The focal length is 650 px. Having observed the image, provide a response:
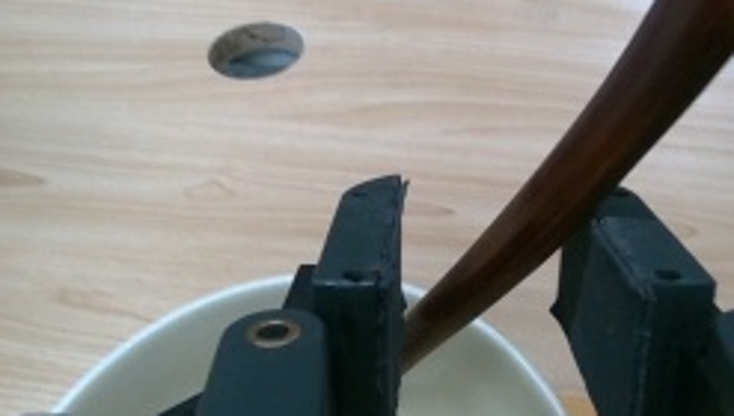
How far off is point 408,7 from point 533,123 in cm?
11.3

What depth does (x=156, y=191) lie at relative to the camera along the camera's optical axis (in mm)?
282

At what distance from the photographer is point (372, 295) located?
7.4 cm

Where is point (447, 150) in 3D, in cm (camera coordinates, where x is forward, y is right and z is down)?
(28.6, 3.6, -2.6)

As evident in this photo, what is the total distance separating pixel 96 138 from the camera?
306mm

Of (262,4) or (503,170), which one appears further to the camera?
(262,4)

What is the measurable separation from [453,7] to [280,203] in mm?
163

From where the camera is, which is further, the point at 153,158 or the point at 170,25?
the point at 170,25

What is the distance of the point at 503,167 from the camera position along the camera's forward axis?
0.907 ft

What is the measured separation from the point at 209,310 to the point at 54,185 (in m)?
0.16

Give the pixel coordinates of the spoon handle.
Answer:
(631, 84)

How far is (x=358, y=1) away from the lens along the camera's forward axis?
14.46 inches

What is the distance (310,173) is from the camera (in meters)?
0.28

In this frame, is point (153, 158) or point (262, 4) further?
point (262, 4)

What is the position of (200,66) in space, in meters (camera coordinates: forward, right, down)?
(0.336, -0.084, -0.072)

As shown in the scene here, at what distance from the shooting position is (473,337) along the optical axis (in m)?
0.15

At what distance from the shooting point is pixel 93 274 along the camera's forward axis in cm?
25.6

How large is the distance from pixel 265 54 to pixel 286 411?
0.31m
